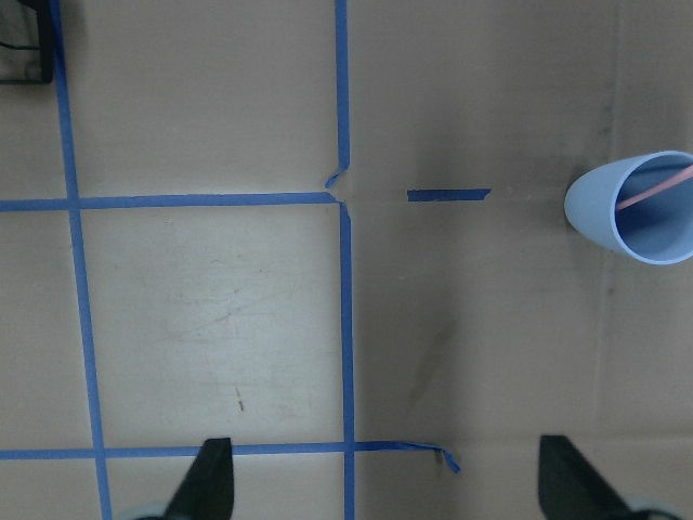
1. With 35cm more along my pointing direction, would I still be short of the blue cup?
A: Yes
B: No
B
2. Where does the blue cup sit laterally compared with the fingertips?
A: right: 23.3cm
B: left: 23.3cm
A
